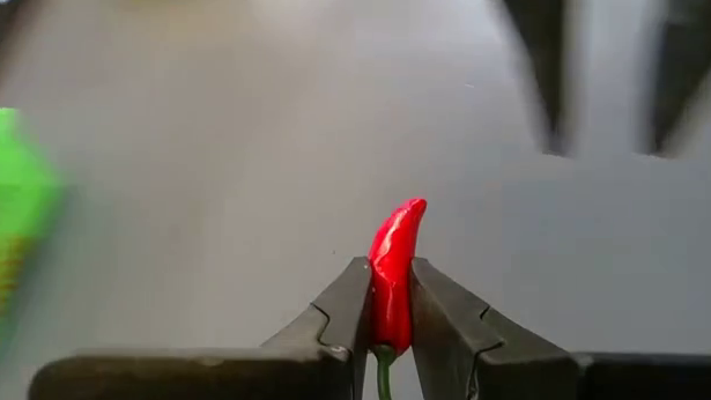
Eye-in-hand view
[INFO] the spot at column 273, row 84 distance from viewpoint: 28.2 cm
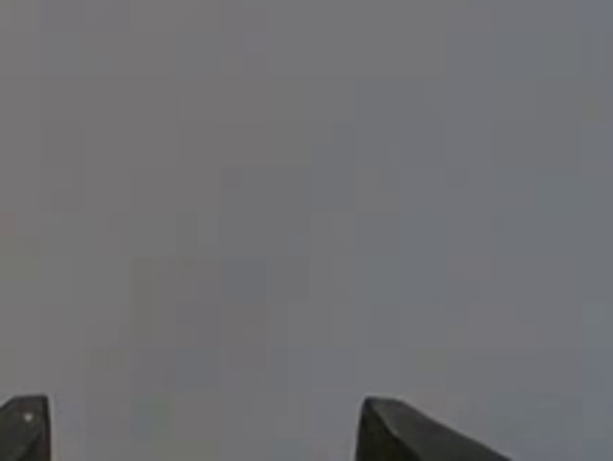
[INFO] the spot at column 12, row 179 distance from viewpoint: 14.0 cm
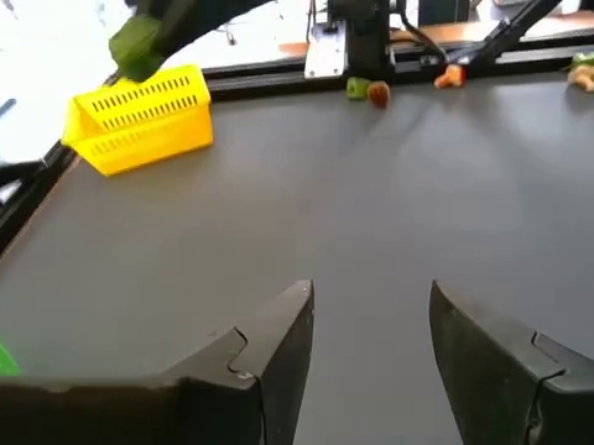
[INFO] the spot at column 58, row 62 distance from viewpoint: 314.9 cm
